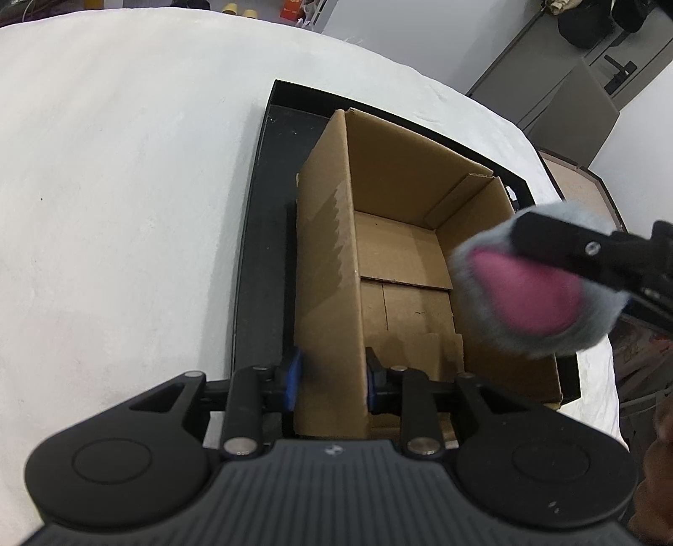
In this image, the depth of the spot at 499,379 is roughly 19 cm.
Of the spot at 253,265 and the spot at 157,326, the one in front from the camera's view is the spot at 157,326.
The black tray at 261,235 appears at a camera distance of 22 cm.
Between the spot at 502,91 and the spot at 395,286, the object deeper in the scene is the spot at 502,91.
From the lens, the cardboard box at 404,269 is about 24 cm away.
Of the spot at 136,51 and the spot at 247,244, the more remote from the camera is the spot at 136,51.
Taking depth into account, the black tray at 261,235 and the spot at 499,379 are 20 cm apart.
Measured point to point, the cardboard box at 404,269 and the spot at 157,326 are 18 cm apart.
